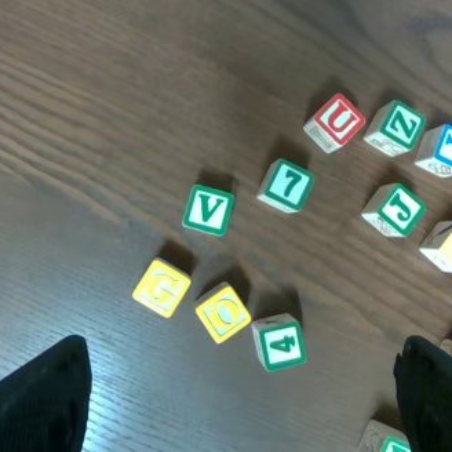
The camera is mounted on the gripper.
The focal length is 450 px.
Question: Are my finger tips less than 50 centimetres off from the green-edged cube at x=211, y=203?
Answer: Yes

Question: You're trying to reach the yellow cube at x=164, y=284. Move left or right?
Answer: left

